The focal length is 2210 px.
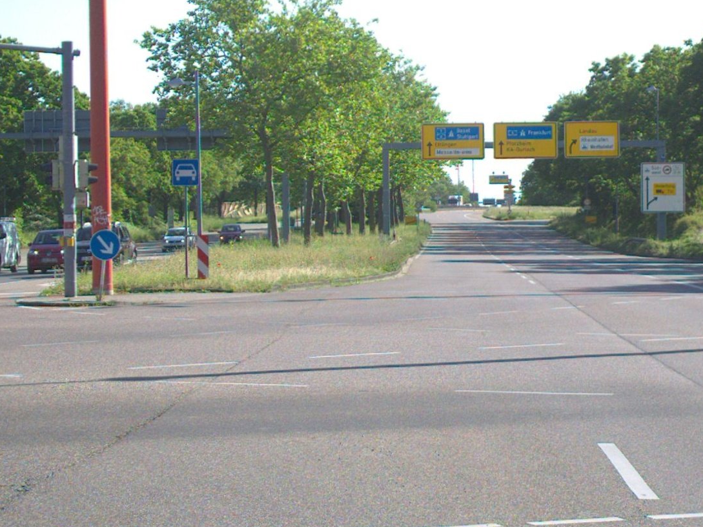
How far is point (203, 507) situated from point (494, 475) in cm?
228

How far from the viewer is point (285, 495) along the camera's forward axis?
12758mm

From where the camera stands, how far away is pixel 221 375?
73.3 ft

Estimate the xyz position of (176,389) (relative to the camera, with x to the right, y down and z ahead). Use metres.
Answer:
(-1.61, 1.16, 20.45)

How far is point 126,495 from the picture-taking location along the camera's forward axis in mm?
12767

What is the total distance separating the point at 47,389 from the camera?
66.7ft

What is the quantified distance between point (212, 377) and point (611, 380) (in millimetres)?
3980

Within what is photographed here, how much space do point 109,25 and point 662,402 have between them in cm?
3071

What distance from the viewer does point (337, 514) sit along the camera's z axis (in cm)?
1201

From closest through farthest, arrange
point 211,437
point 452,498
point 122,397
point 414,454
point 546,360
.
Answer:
point 452,498, point 414,454, point 211,437, point 122,397, point 546,360

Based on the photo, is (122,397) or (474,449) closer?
(474,449)

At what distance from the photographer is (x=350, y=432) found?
16.4 metres

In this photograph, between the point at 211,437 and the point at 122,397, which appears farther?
the point at 122,397

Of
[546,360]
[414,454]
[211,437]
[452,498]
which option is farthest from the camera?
[546,360]

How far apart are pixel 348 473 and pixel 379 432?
8.72 ft

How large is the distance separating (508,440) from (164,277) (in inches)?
1353

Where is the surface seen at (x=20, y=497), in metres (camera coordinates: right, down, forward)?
(-1.89, 1.33, 12.73)

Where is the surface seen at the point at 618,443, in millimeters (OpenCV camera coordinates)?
(1901, 1275, 15718)

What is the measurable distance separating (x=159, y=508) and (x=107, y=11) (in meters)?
37.0

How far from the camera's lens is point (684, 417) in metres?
17.8

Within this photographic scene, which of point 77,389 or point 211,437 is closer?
point 211,437

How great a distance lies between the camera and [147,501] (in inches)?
490

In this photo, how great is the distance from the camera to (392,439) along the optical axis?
1598 centimetres
